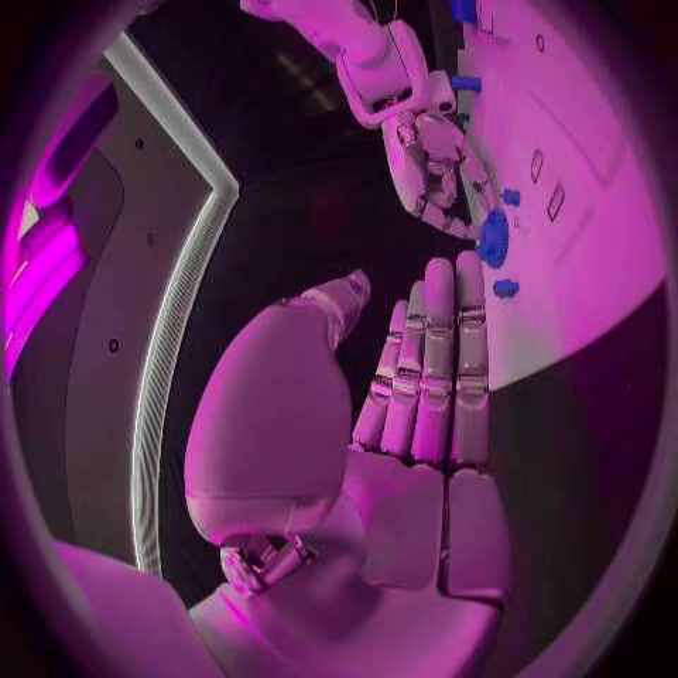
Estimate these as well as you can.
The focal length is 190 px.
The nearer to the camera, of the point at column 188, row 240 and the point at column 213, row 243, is the point at column 188, row 240.
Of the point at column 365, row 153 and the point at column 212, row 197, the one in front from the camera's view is the point at column 365, row 153.
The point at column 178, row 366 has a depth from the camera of 103.1 cm.
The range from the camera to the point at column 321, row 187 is 90.8 cm.
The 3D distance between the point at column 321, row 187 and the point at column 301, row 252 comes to 34.9 cm.
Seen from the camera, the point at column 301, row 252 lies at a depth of 83.6 cm.
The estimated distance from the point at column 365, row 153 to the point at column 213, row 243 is 119.9 cm.
